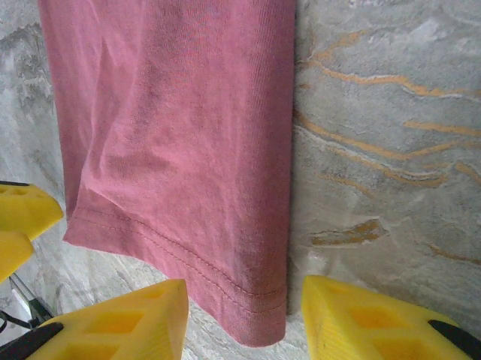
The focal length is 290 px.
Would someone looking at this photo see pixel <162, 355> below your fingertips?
Yes
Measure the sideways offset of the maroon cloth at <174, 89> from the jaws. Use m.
Left 0.03 m
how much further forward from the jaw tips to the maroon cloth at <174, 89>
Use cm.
5 cm
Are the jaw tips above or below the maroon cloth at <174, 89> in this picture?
Below
